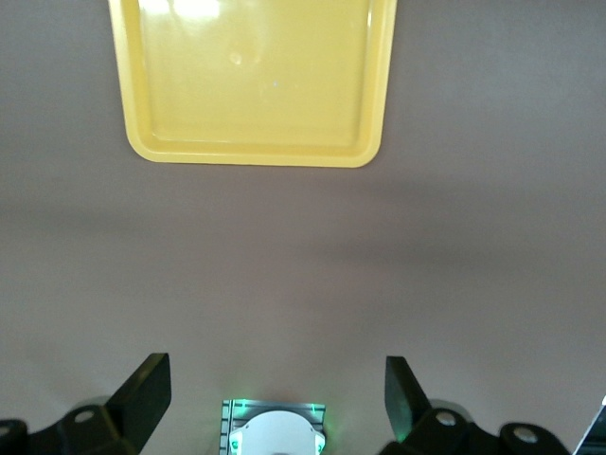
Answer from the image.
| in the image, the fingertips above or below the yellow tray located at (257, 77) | below |
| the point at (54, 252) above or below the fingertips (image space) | above |
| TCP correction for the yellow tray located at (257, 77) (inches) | left 2, then up 9 |
